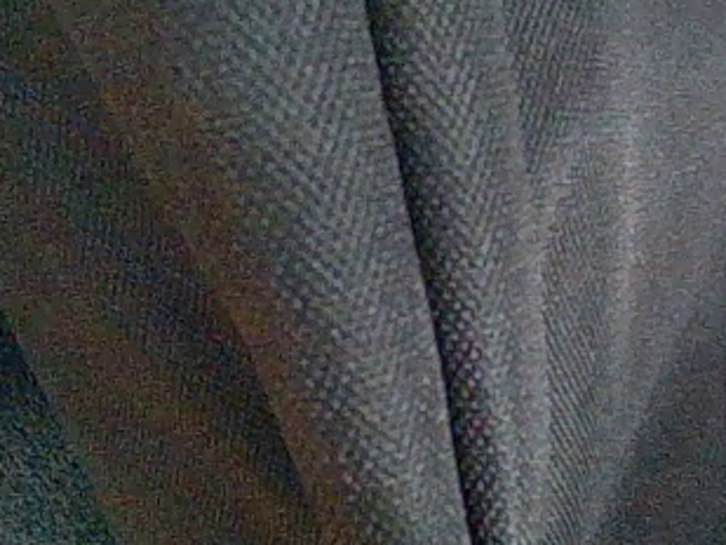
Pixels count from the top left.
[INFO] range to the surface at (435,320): 8.0 centimeters
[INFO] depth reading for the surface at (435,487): 7.9 centimeters
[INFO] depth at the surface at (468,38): 7.9 centimeters
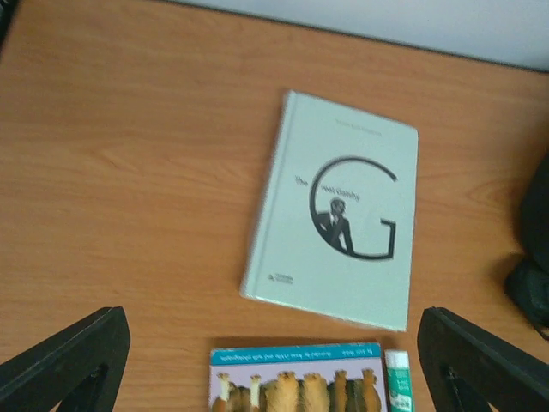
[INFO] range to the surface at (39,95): 32.3 centimeters
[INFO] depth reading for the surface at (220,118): 35.0 centimeters
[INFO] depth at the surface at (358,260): 31.0 centimeters
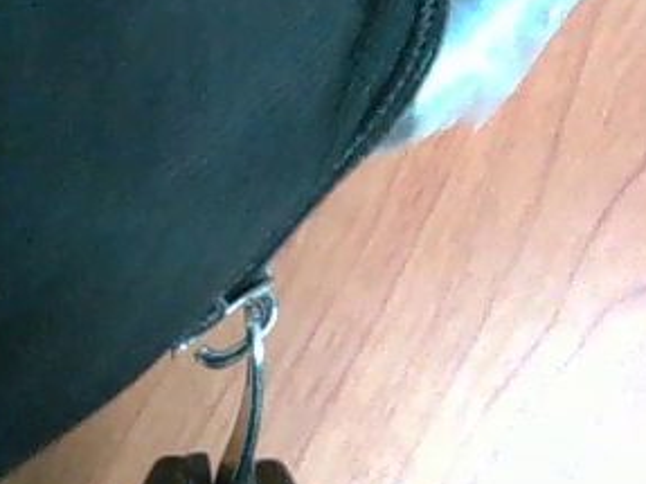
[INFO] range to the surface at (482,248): 15.1 centimeters
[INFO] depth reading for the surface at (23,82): 13.4 centimeters
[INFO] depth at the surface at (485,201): 15.2 centimeters
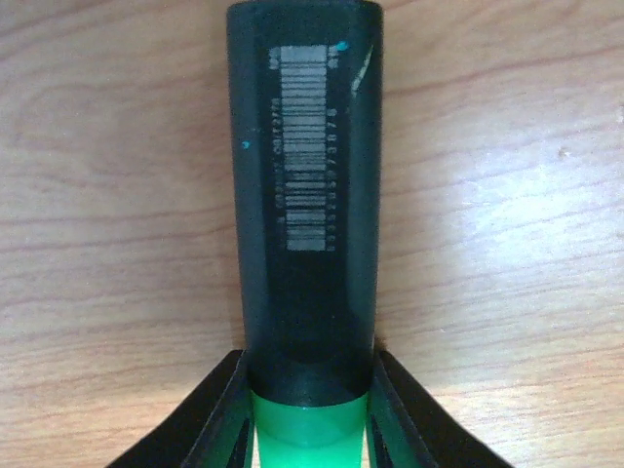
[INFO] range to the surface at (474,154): 7.2 centimeters
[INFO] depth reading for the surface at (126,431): 11.1 centimeters
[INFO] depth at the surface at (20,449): 11.7 centimeters
